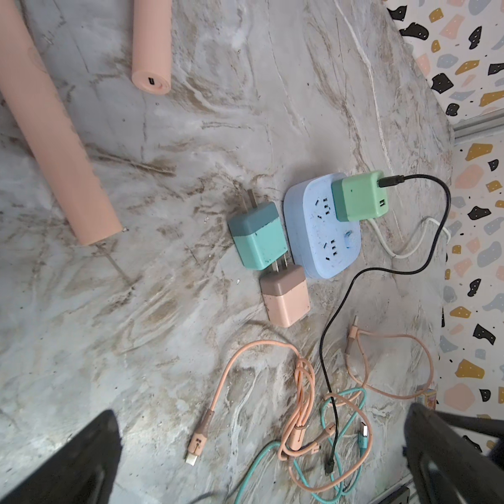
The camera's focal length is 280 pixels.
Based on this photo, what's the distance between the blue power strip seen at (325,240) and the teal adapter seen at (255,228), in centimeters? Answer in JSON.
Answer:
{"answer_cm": 9.3}
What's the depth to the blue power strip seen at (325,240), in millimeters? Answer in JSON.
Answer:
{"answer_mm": 290}
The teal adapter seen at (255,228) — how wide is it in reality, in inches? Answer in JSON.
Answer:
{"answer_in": 1.7}
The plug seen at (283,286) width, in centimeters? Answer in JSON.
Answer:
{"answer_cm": 4.4}
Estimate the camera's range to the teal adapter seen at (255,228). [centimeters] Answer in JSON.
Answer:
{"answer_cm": 23.2}
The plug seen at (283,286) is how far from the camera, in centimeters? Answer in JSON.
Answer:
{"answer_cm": 25.5}
